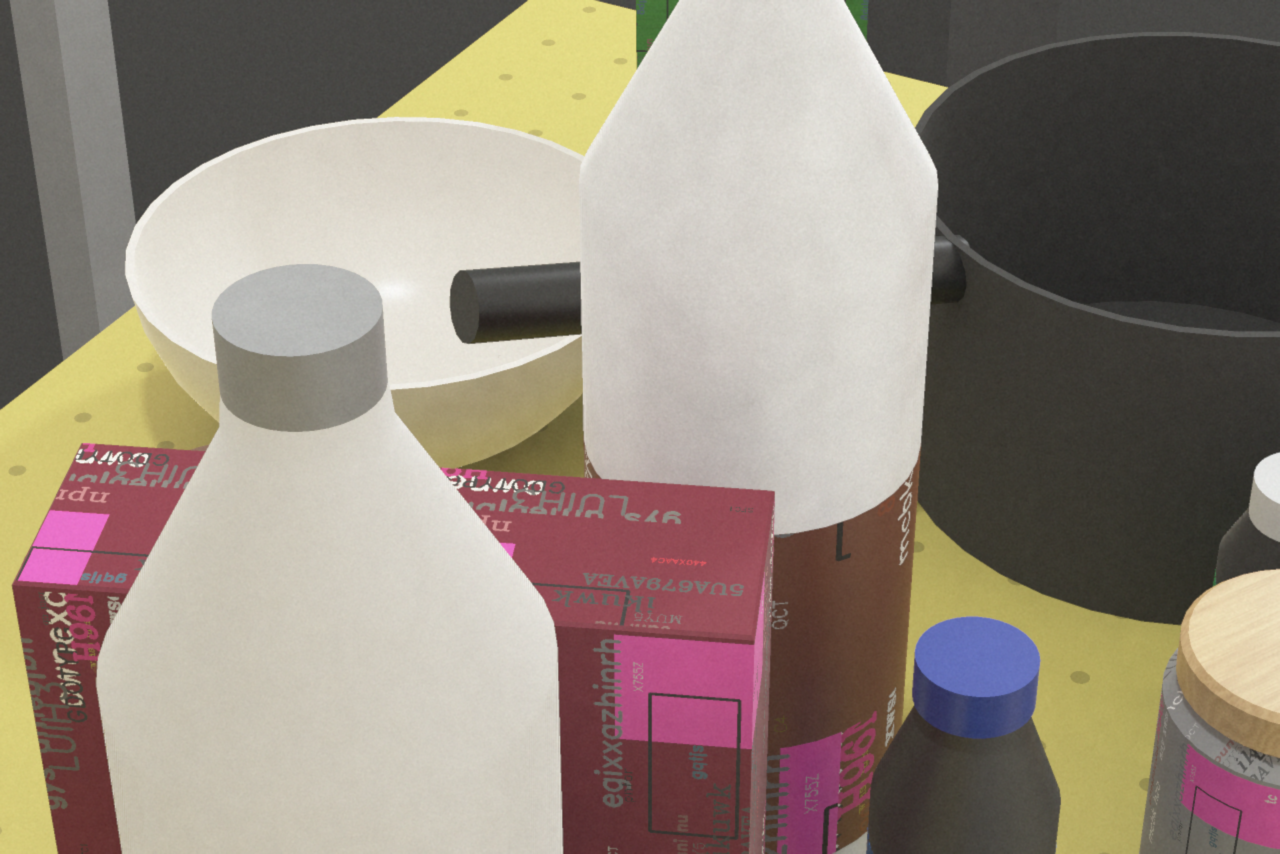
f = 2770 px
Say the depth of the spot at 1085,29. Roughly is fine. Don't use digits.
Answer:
Three hundred ten centimetres
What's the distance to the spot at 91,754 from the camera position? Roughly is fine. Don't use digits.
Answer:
Sixty-four centimetres
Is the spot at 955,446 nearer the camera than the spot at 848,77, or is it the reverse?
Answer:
The spot at 848,77
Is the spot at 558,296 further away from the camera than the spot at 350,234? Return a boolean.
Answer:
False
